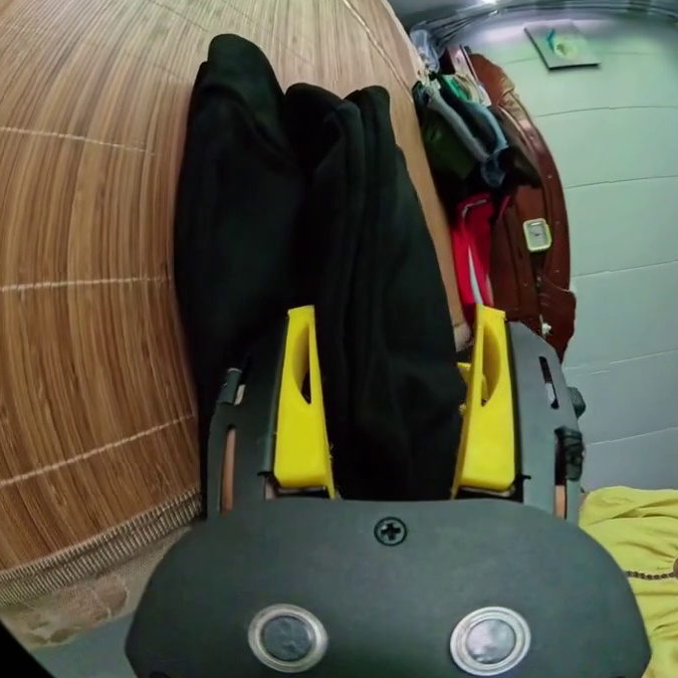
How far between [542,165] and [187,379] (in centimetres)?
205.7

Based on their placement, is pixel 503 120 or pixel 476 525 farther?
pixel 503 120

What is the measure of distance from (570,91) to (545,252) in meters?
1.373

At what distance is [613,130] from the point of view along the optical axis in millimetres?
939

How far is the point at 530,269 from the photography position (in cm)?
133.0

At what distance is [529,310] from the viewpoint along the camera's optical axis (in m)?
1.344

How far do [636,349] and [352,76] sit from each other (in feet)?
6.825

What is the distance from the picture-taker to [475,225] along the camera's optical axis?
1120 millimetres

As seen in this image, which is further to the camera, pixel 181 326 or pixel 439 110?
pixel 439 110

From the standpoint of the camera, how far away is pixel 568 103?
1078mm

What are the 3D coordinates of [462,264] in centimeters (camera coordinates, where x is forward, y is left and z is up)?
(97.7, -46.6, 28.4)

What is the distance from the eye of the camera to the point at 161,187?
14.9cm

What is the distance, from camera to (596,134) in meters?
1.028

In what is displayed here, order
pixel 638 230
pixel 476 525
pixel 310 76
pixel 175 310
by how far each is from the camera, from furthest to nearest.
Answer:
1. pixel 638 230
2. pixel 310 76
3. pixel 175 310
4. pixel 476 525

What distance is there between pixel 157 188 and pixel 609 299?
2075 mm

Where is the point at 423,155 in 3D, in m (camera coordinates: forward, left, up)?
(0.805, -0.270, 0.626)

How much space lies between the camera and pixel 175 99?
14.4 cm

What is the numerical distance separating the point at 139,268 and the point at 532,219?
5.974 feet

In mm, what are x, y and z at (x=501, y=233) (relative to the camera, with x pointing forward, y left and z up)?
(1343, -906, 596)

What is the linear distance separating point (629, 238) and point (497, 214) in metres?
1.009

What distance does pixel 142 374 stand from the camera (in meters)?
0.141

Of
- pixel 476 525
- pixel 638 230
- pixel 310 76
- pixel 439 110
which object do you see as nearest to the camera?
pixel 476 525
